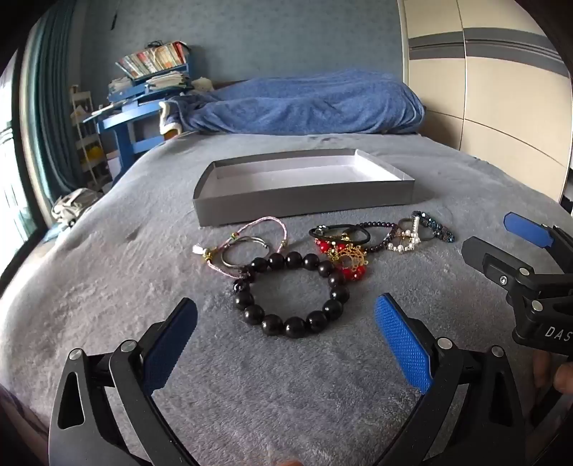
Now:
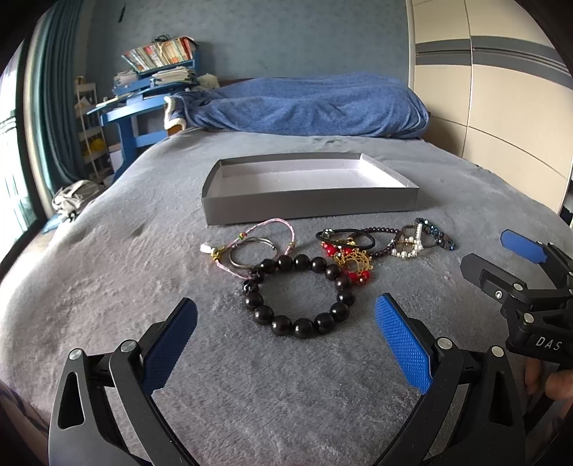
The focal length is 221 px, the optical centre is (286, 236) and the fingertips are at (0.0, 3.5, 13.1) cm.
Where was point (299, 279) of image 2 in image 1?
[291, 277]
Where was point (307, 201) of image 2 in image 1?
[301, 198]
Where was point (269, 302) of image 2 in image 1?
[259, 301]
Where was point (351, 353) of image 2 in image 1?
[345, 352]
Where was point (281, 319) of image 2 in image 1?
[271, 318]
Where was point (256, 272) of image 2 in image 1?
[247, 272]
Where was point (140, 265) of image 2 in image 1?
[133, 268]
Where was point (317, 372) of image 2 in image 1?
[309, 373]
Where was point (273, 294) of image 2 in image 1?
[264, 293]
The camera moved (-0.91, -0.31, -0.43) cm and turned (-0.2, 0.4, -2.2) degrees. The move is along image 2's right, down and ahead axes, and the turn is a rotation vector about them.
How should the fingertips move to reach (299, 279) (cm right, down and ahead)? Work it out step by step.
Match in image 1: (291, 277)
Lens distortion: small
Corrected for the turn = (291, 277) rotated by (0.2, -0.4, 2.2) degrees = (288, 276)
Disparity in x = 288 - 299 = -11 px
Pixels from centre = 288 - 286 = 2 px
Depth = (focal length · move right - pixels from centre · move ahead) / disparity = (221 · (-0.91) - 2 · (-0.43)) / (-11) = (-201.11 - (-0.86)) / (-11) = -200.25 / (-11) = 18.2 cm
Right of the camera = (x - centre x) · depth / focal length = (299 - 286) · 18.2 / 221 = 1.1 cm
Down from the camera = (y - centre y) · depth / focal length = (279 - 236) · 18.2 / 221 = 3.5 cm
From the fingertips = (right, down, depth) - fingertips = (1.1, 3.5, 18.2) - (0.0, 3.5, 13.1) = (1.1, 0.0, 5.1) cm
Is that point where the fingertips would close? no
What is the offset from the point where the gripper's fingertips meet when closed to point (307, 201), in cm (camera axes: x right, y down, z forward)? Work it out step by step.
Match in image 1: (301, 198)
Lens distortion: small
Corrected for the turn = (301, 198) rotated by (0.2, -0.4, 2.2) degrees = (301, 198)
Disparity in x = 301 - 307 = -6 px, too small to triangulate
Estimated depth ≈ 24.7 cm
Right of the camera = (x - centre x) · depth / focal length = (307 - 286) · 24.7 / 221 = 2.3 cm
Down from the camera = (y - centre y) · depth / focal length = (201 - 236) · 24.7 / 221 = -3.9 cm
From the fingertips = (right, down, depth) - fingertips = (2.3, -3.9, 24.7) - (0.0, 3.5, 13.1) = (2.3, -7.4, 11.6) cm
Is that point where the fingertips would close? no
